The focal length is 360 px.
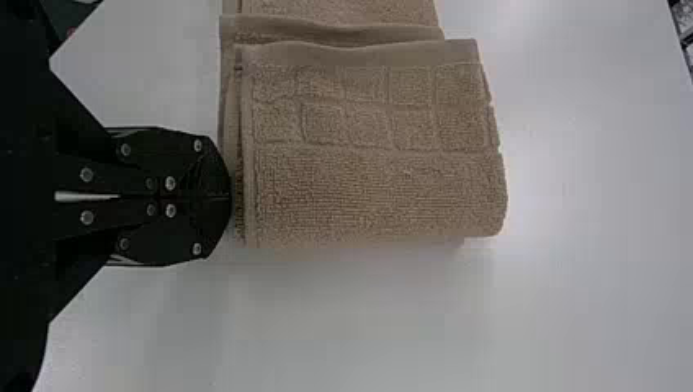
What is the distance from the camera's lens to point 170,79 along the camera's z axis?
0.233m

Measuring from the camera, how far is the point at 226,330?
0.185 m

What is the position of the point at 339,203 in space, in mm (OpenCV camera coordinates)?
(-7, 5, 199)

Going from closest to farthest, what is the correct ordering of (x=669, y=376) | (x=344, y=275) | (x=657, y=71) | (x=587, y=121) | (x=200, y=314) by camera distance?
(x=200, y=314) < (x=344, y=275) < (x=669, y=376) < (x=587, y=121) < (x=657, y=71)

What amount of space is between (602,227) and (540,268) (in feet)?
0.282

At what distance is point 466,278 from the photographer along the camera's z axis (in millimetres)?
240

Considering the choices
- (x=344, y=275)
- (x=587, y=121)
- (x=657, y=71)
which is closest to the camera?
(x=344, y=275)

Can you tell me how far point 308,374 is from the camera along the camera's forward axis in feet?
0.618

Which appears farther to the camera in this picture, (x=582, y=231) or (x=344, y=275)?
(x=582, y=231)

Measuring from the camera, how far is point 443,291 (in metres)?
0.231

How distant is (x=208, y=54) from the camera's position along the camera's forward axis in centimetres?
25.0

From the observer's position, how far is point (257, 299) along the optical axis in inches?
7.69

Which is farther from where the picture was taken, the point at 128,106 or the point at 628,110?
the point at 628,110

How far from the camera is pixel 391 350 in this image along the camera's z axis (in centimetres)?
20.6

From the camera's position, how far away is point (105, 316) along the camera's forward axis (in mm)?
172

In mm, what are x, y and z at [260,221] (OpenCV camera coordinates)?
(-49, 14, 191)

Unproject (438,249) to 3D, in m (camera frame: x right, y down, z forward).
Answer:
(0.059, 0.037, 0.243)

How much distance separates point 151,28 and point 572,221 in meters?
0.354

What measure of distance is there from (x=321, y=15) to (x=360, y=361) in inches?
8.97

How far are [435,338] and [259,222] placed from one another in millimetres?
128

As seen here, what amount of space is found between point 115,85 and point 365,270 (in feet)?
0.637

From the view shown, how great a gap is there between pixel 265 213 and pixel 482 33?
0.300 m
